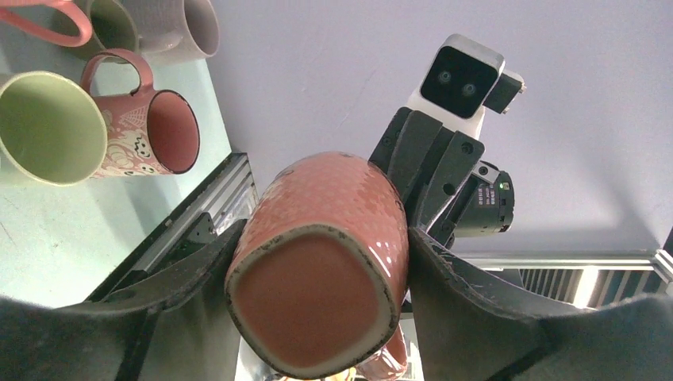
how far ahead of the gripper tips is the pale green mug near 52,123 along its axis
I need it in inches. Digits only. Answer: 6.2
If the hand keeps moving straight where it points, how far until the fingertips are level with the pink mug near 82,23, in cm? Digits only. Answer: 20.7
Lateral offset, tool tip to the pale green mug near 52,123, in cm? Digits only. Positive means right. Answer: -25.2
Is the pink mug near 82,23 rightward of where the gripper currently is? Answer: No.
